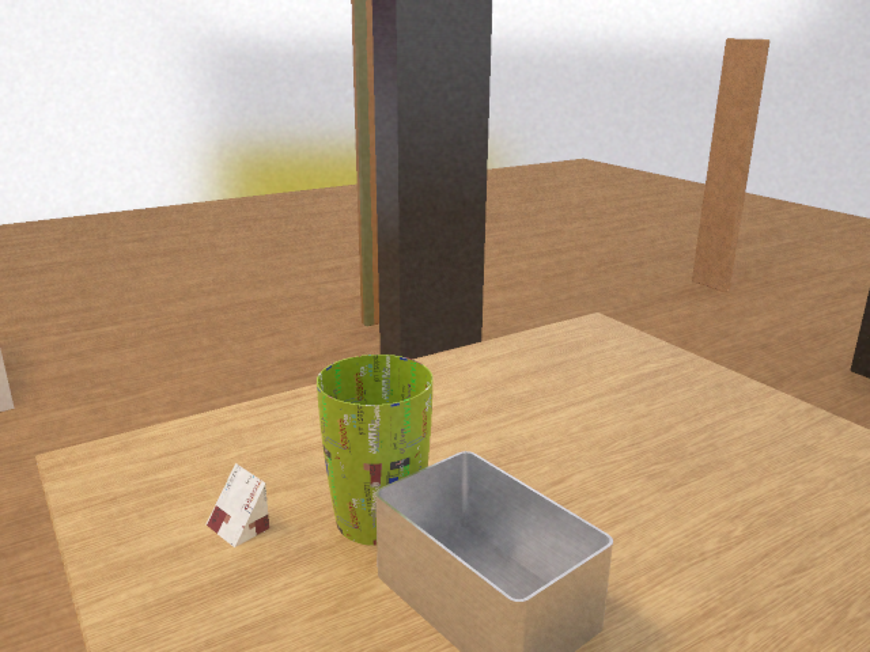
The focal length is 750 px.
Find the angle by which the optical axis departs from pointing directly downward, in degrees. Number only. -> 68
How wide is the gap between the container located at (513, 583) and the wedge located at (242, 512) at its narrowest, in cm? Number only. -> 11.1
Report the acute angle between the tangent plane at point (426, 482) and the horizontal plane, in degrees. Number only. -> 90
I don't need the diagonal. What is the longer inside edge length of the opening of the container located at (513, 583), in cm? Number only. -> 14.9
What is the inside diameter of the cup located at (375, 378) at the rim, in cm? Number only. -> 9.1
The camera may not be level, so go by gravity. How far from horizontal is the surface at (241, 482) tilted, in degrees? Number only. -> 53
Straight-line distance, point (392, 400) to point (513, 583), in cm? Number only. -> 18.5
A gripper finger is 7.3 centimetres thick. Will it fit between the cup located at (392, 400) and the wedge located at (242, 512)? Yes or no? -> No
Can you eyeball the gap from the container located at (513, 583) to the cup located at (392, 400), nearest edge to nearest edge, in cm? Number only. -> 1.0
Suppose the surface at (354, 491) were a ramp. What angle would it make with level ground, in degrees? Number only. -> 85
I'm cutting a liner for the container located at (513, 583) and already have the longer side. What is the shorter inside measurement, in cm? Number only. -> 9.4
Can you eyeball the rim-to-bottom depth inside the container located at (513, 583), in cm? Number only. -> 7.3
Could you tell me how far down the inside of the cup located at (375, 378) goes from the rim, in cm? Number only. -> 13.3
